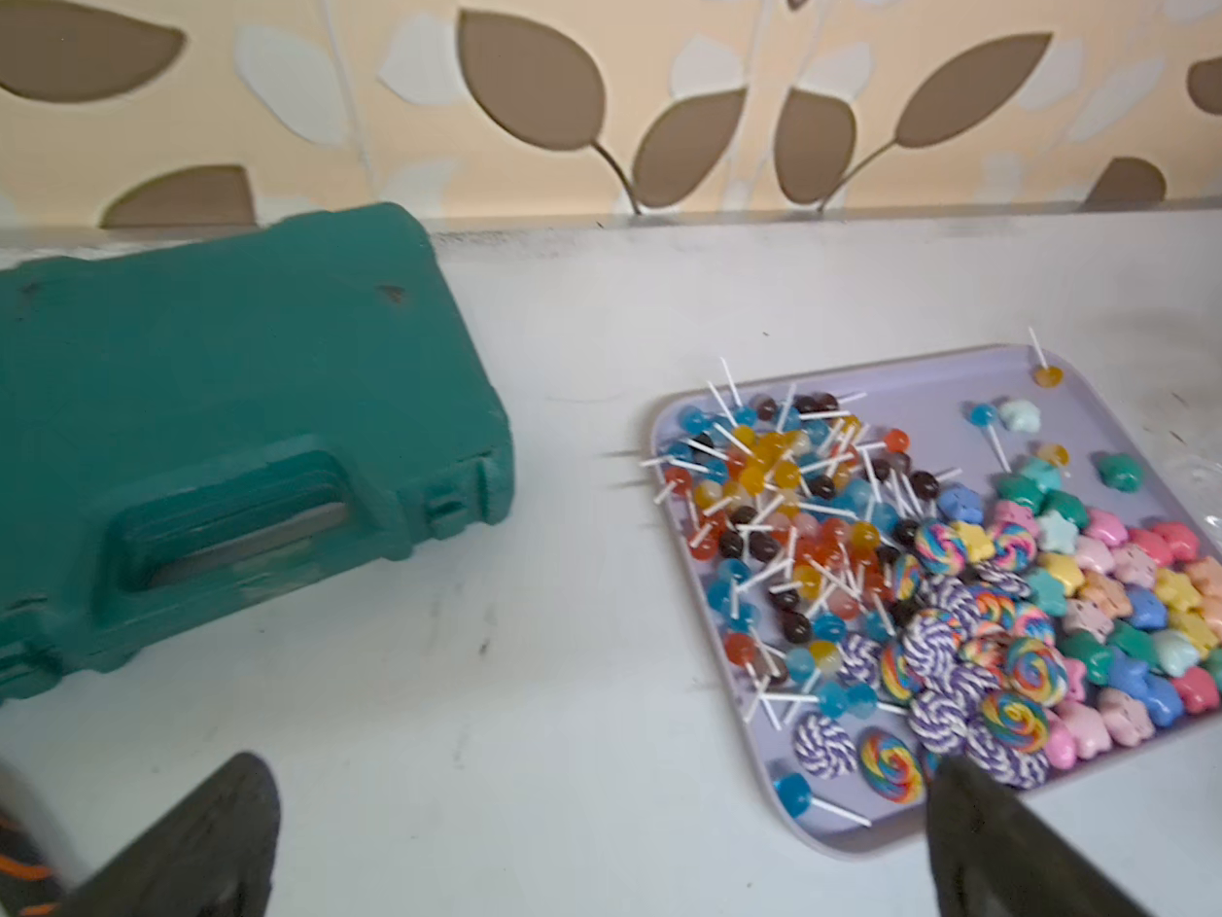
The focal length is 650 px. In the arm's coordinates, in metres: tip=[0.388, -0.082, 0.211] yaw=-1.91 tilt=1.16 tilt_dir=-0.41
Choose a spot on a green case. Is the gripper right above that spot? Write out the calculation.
Green case: at (157, 455)
Going straight down, the gripper lands at: (529, 916)
Error right in the picture: about -0.168 m
Error up in the picture: about 0.141 m
Picture right, in the arm's axes = (cos(yaw), sin(yaw)) = (cos(-1.91), sin(-1.91)) = (-0.333, -0.943)
Picture up, in the arm's axes = (-sin(yaw), cos(yaw)) = (0.943, -0.333)
Move = error right * picture right + error up * picture up = -0.168 * (-0.333, -0.943) + 0.141 * (0.943, -0.333) = (0.189, 0.111) m
Target = tip + move = (0.388, -0.082) + (0.189, 0.111) = (0.577, 0.029) m
Length of the move = sqrt(0.189^2 + 0.111^2) = 0.219 m
Lined up (within 0.02 m)? 0.219 >= 0.02, so no
